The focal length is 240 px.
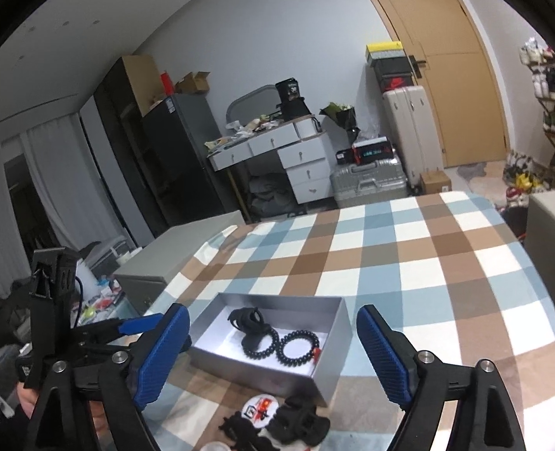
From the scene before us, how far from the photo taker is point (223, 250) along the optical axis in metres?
0.633

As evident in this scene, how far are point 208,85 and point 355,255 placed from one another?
244.1 centimetres

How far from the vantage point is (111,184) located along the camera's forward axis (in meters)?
2.643

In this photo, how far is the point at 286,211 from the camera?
2030mm

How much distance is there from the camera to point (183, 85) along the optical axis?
201.8 centimetres

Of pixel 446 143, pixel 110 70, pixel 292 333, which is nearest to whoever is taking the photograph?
pixel 292 333

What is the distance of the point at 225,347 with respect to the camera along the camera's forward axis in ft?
0.988

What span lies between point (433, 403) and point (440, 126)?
2260 mm

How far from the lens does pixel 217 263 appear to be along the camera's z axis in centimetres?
57.7

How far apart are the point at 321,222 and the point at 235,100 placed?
6.618 ft

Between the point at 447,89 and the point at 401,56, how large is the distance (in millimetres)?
639

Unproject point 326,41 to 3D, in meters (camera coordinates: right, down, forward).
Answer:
(0.418, -1.589, 1.584)

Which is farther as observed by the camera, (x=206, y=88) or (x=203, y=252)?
(x=206, y=88)

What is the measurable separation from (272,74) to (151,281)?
80.50 inches

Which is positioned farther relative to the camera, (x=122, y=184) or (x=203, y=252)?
(x=122, y=184)

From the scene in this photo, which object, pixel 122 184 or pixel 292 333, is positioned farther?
pixel 122 184

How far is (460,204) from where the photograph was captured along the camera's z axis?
39.6cm

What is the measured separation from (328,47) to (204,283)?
6.831 ft

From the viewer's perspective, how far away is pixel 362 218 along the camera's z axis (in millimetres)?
514

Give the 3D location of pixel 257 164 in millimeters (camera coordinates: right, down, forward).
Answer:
(-192, -602, 2292)

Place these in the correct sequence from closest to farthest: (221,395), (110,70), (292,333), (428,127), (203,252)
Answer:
(221,395)
(292,333)
(203,252)
(428,127)
(110,70)

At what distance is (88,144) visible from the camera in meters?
2.420

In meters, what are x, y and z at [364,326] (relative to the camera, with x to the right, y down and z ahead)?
(0.041, 0.047, 0.100)
